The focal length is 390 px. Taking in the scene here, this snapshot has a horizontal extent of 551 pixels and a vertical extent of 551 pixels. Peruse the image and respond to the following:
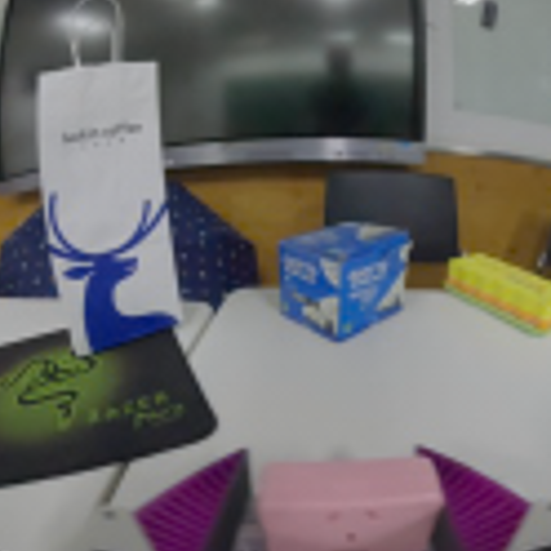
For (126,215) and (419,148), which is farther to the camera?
(419,148)

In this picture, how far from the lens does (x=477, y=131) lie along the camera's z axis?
126.6 cm

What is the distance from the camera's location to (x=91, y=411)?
0.29 metres

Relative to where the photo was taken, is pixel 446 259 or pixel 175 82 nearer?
pixel 446 259

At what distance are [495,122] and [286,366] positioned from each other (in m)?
1.39

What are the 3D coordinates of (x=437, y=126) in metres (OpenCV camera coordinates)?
(0.581, -0.571, 1.288)

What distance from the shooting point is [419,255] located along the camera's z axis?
3.757 ft

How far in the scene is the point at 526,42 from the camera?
1071 mm

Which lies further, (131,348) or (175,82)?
(175,82)

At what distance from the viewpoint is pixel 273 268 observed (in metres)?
1.55

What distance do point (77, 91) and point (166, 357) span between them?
0.908 feet

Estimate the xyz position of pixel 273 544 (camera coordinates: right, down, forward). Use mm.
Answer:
(-5, 101, 123)

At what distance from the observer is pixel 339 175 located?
3.797ft

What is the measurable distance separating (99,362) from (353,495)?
319 mm

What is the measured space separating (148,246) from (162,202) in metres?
0.05

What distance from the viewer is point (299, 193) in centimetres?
142.8

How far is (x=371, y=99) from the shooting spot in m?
1.18

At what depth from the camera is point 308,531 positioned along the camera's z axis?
0.391 ft

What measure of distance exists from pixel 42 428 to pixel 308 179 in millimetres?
1278

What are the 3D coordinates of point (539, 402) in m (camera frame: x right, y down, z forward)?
(0.218, 0.104, 0.257)

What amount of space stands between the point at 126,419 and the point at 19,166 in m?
1.66

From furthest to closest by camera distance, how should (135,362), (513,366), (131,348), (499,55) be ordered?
(499,55), (131,348), (135,362), (513,366)

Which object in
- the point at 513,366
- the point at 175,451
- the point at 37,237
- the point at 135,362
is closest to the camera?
the point at 175,451
